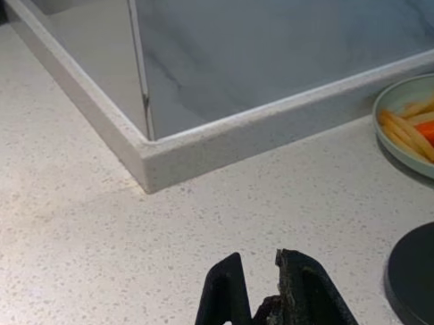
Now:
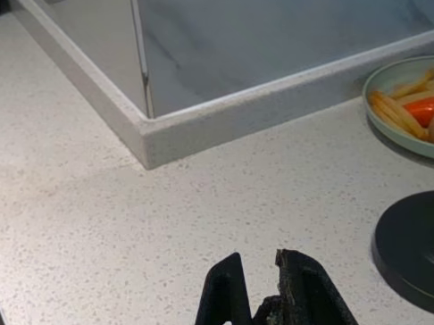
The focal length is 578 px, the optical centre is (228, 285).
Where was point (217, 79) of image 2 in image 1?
[221, 99]
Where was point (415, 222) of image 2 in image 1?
[430, 254]
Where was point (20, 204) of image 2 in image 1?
[15, 231]
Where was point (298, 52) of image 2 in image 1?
[305, 70]
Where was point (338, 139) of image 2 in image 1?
[347, 161]
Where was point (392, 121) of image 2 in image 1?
[403, 143]
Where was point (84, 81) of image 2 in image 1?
[82, 98]
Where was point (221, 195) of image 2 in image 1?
[224, 222]
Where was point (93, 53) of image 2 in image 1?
[91, 69]
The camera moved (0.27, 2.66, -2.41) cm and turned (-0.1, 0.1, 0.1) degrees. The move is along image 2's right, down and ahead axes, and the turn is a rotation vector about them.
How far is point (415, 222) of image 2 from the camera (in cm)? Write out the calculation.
Match in image 1: (430, 254)
Lens distortion: small
Corrected for the turn = (430, 254) rotated by (0.1, -0.1, -0.1) degrees = (429, 253)
Disparity in y = 253 - 222 = 31 px
Pixels from centre = 253 - 285 = -32 px
Depth = (focal length · move down - pixels from centre · move ahead) / disparity = (578 · 2.66 - (-32) · (-2.41)) / 31 = (1537.48 - 77.12) / 31 = 1460.36 / 31 = 47.1 cm
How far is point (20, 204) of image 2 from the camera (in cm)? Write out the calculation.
Match in image 1: (15, 231)
Lens distortion: small
Corrected for the turn = (15, 231) rotated by (0.1, -0.1, -0.1) degrees = (14, 230)
Disparity in y = 230 - 204 = 26 px
Pixels from centre = 230 - 285 = -55 px
Depth = (focal length · move down - pixels from centre · move ahead) / disparity = (578 · 2.66 - (-55) · (-2.41)) / 26 = (1537.48 - 132.55) / 26 = 1404.93 / 26 = 54.0 cm
